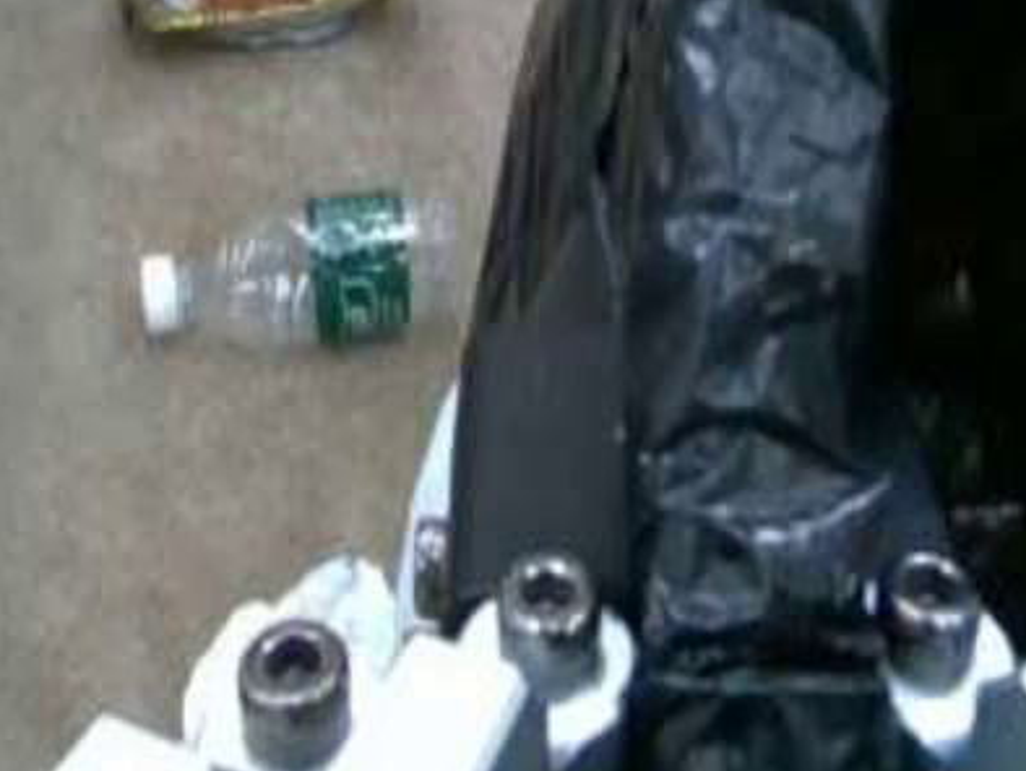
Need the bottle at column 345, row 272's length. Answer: 170 mm.
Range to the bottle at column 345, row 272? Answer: 688 mm.
